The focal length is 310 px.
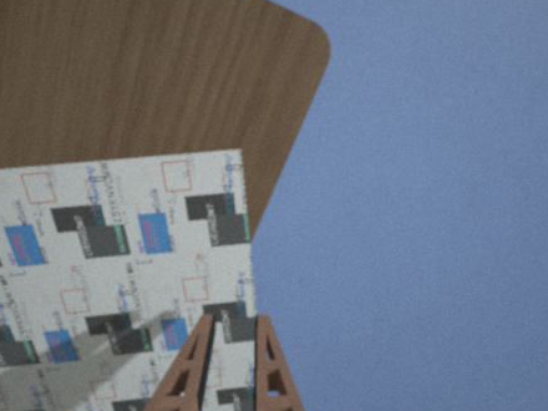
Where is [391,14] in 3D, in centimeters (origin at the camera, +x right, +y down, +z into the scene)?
(5.1, -8.4, 13.2)

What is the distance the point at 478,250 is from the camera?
0.605 ft

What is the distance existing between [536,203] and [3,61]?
0.270 metres

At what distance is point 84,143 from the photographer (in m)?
0.139

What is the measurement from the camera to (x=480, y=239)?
7.15 inches

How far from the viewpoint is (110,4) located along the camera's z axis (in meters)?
0.119

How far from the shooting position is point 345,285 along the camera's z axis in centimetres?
18.5

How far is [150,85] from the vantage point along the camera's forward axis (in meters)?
0.132

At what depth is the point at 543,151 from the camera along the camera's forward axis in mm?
165

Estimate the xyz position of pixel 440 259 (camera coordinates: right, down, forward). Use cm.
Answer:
(9.5, 3.0, 18.4)

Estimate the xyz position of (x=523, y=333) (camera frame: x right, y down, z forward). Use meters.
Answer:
(0.160, 0.081, 0.212)

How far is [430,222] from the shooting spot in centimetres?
17.4

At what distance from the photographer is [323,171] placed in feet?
0.514
